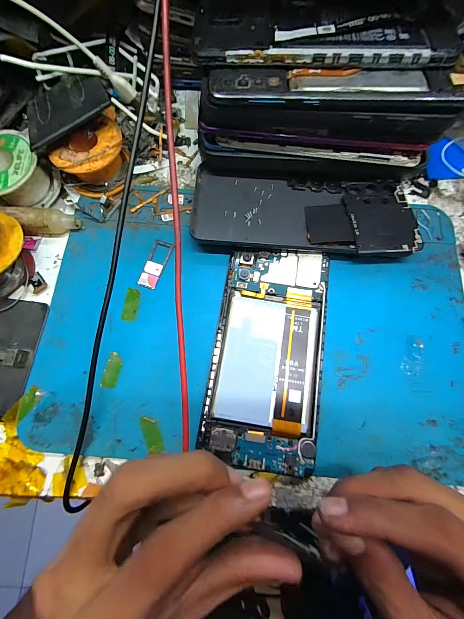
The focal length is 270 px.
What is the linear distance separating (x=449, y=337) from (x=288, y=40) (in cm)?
21.6

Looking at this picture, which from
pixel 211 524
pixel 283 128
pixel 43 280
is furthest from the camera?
pixel 43 280

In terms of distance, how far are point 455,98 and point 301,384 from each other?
188mm

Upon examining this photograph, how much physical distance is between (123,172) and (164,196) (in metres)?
0.037

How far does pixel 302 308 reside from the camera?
0.188m

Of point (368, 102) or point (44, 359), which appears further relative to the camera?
point (44, 359)

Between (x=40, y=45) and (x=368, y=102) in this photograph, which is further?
(x=40, y=45)

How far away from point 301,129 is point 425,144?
3.41 inches

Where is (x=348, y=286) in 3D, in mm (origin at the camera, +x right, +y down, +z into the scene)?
(86, -17, 204)

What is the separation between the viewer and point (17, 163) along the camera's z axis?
194mm

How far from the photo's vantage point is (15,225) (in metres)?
0.186

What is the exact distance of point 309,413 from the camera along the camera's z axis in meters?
0.171

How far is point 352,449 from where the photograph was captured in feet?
0.567

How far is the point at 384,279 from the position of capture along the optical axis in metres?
0.206

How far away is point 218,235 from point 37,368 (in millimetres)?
153

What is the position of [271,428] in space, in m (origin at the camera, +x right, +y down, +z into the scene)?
(0.024, 0.072, 0.168)

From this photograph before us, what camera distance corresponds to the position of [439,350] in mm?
191

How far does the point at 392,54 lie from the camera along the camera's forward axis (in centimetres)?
15.8

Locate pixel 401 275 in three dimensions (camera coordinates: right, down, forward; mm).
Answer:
(128, -25, 207)

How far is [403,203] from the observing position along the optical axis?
208mm

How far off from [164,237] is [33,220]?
9.2 cm

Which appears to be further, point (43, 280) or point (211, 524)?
point (43, 280)

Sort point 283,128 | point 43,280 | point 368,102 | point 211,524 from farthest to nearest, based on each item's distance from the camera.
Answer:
point 43,280, point 283,128, point 368,102, point 211,524
